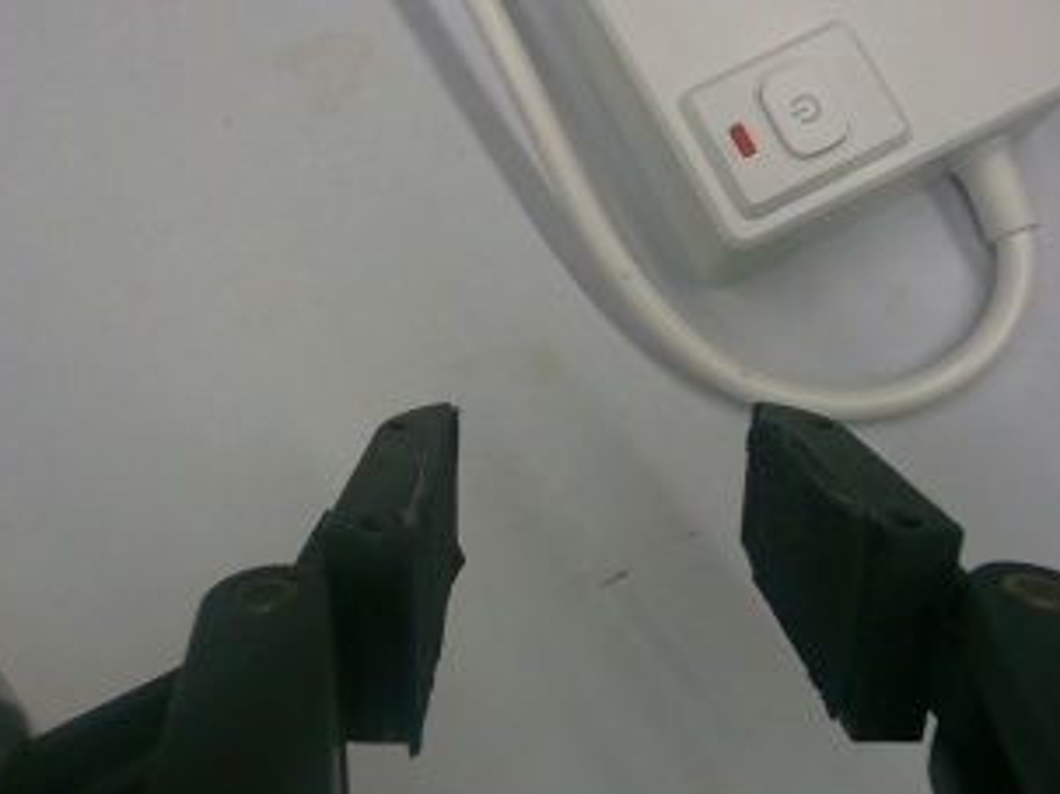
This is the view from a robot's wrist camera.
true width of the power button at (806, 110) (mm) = 12
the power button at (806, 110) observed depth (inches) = 5.8
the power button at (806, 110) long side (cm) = 1.8
